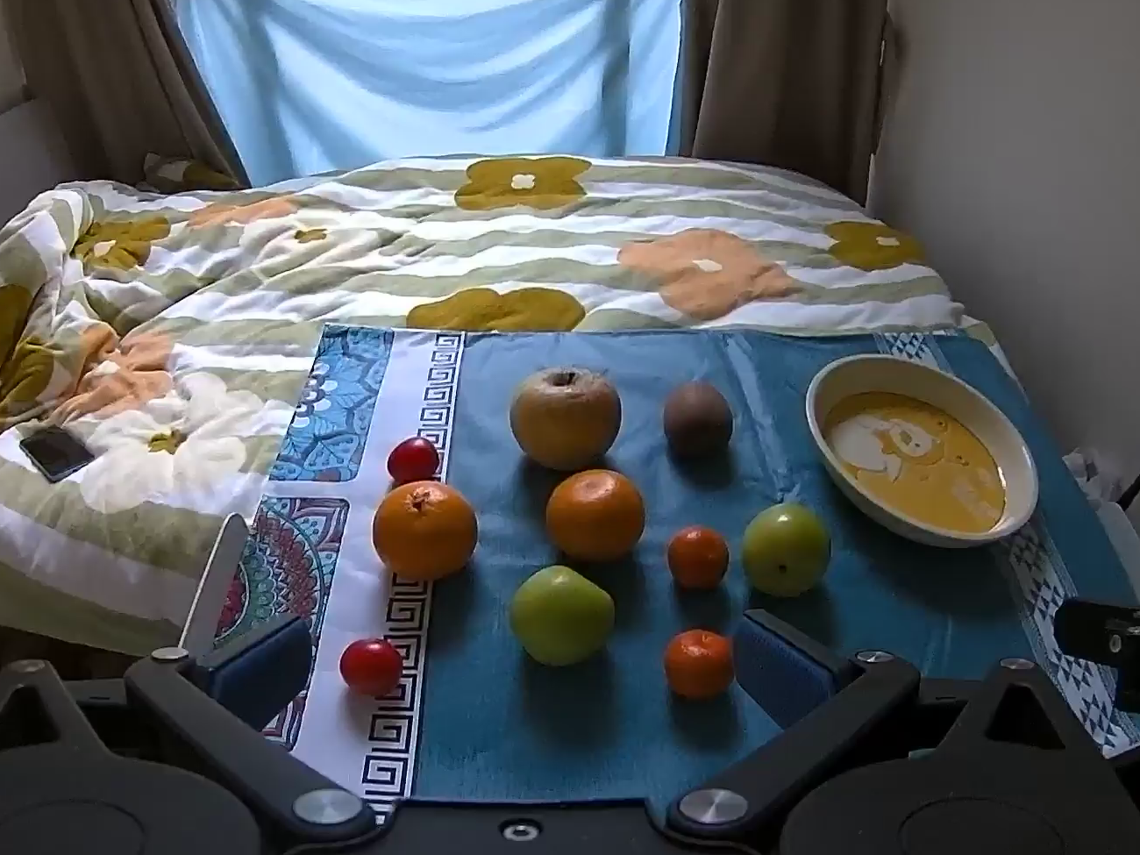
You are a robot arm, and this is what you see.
**Which side of the green apple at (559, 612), left or right in the camera view, faces away from the cherry tomato at (368, 667)?**
right

**What sign is the cherry tomato at (368, 667)'s horizontal offset from centre if rightward counts as positive, positive or negative?**
negative

